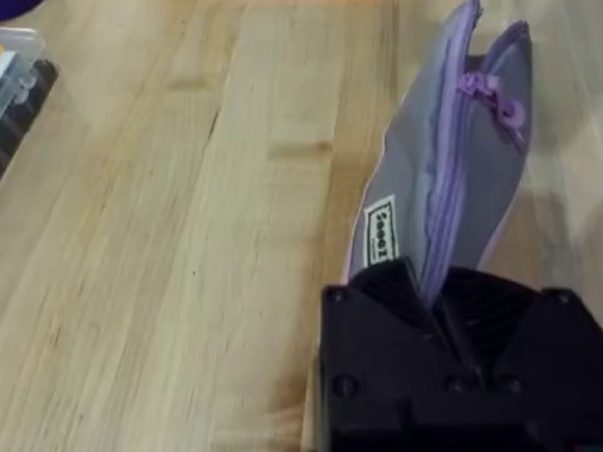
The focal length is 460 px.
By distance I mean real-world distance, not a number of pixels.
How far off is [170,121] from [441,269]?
0.808 feet

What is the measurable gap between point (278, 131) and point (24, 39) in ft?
0.665

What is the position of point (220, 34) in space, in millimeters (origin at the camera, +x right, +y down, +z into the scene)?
(-68, -162, 391)

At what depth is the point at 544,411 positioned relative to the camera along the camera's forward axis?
0.303ft

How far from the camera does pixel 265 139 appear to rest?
0.333m

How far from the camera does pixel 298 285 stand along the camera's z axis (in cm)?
27.8

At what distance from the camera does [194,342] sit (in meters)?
0.265

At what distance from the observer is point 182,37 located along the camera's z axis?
0.392 metres

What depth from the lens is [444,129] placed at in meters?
0.202

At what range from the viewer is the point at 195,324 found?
0.270 metres

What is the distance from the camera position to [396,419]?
3.81 inches

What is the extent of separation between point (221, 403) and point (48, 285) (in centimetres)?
13.4

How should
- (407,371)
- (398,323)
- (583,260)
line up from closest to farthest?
(407,371)
(398,323)
(583,260)

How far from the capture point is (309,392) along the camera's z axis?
0.248 metres

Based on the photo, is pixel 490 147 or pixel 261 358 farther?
pixel 261 358

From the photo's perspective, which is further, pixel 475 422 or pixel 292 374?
pixel 292 374

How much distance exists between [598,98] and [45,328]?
409mm

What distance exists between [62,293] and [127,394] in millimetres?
79

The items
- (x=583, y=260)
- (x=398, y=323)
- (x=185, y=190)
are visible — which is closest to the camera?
(x=398, y=323)

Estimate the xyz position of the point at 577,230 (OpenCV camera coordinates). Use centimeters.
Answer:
(17.5, 0.3, 28.5)

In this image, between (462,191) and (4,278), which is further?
(4,278)

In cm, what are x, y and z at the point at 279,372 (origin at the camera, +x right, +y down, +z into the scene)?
(-1.2, 8.1, 25.4)

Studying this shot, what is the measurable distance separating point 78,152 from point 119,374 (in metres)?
0.168
